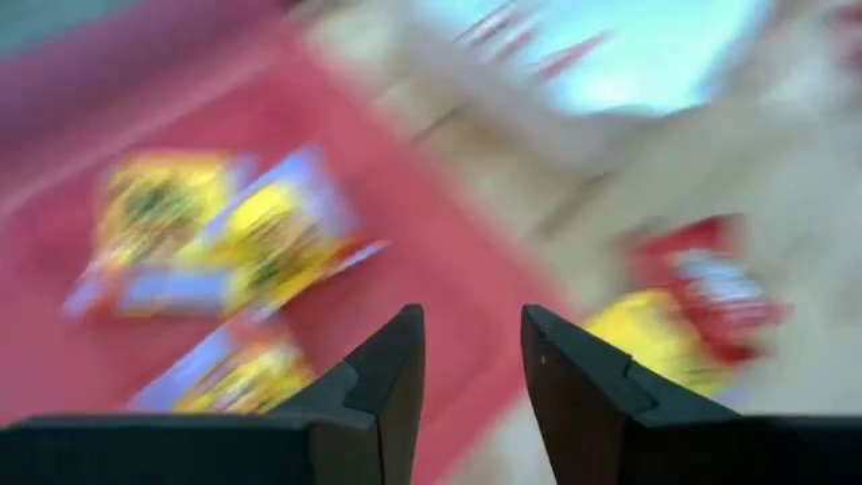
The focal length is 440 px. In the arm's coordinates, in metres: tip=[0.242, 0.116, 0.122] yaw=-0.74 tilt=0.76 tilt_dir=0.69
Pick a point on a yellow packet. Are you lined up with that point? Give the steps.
Yellow packet: at (633, 325)
Spot straight below the gripper: (423, 380)
Error right in the image ~ 0.112 m
Error up in the image ~ 0.028 m
Image right, in the arm's axes = (cos(yaw), sin(yaw)) = (cos(-0.74), sin(-0.74)) = (0.738, -0.674)
Image up, in the arm's axes = (-sin(yaw), cos(yaw)) = (0.674, 0.738)
Move = error right * image right + error up * image up = 0.112 * (0.738, -0.674) + 0.028 * (0.674, 0.738) = (0.102, -0.055) m
Goal = tip + move = (0.242, 0.116) + (0.102, -0.055) = (0.344, 0.061) m
Length of the move = sqrt(0.102**2 + (-0.055)**2) = 0.116 m
Lined up (within 0.02 m)? 0.116 >= 0.02, so no
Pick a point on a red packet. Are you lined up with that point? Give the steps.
Red packet: at (687, 263)
Spot straight below the gripper: (423, 380)
Error right in the image ~ 0.151 m
Error up in the image ~ 0.065 m
Image right, in the arm's axes = (cos(yaw), sin(yaw)) = (cos(-0.74), sin(-0.74)) = (0.738, -0.674)
Image up, in the arm's axes = (-sin(yaw), cos(yaw)) = (0.674, 0.738)
Move = error right * image right + error up * image up = 0.151 * (0.738, -0.674) + 0.065 * (0.674, 0.738) = (0.155, -0.054) m
Goal = tip + move = (0.242, 0.116) + (0.155, -0.054) = (0.397, 0.062) m
Length of the move = sqrt(0.155**2 + (-0.054)**2) = 0.164 m
Lined up (within 0.02 m)? 0.164 >= 0.02, so no
